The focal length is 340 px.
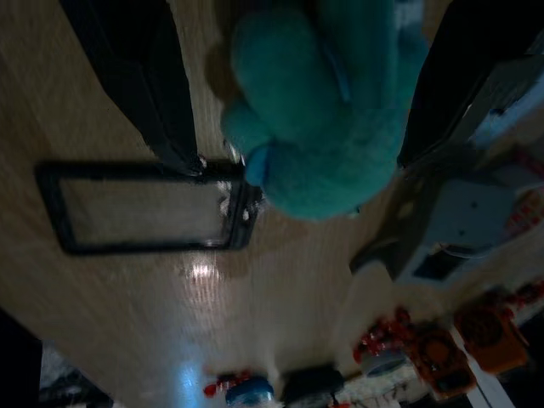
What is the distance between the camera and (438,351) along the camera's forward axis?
0.43 meters

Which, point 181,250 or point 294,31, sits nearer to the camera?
point 294,31

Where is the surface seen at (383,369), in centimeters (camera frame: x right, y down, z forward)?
(16.4, 23.6, 49.3)

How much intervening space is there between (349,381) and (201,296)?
40.1 cm

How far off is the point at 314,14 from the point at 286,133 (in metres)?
0.04

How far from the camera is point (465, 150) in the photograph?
0.21 meters

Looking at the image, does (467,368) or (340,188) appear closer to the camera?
(340,188)

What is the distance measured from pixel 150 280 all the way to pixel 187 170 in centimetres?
16.2

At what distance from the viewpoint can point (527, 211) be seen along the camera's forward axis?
0.25 m

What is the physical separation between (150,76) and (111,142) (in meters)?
0.10

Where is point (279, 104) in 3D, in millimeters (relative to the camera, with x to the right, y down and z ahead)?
(3, -39, 127)

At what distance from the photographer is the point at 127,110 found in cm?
7.5

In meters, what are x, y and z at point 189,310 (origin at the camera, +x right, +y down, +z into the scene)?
(-0.070, 0.086, 0.285)

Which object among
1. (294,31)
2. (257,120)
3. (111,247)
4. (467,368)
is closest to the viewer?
(294,31)

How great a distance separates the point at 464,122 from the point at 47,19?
0.13 meters

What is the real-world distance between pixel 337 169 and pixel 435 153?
0.151ft

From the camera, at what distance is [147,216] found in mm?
189

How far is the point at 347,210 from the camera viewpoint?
0.15 metres

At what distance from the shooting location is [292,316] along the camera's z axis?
33.7 centimetres

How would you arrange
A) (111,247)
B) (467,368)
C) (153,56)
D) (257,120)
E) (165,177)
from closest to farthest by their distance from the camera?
(153,56), (257,120), (165,177), (111,247), (467,368)

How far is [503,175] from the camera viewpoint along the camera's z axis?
0.22m

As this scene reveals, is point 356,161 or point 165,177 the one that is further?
point 165,177

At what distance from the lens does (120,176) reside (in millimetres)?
162
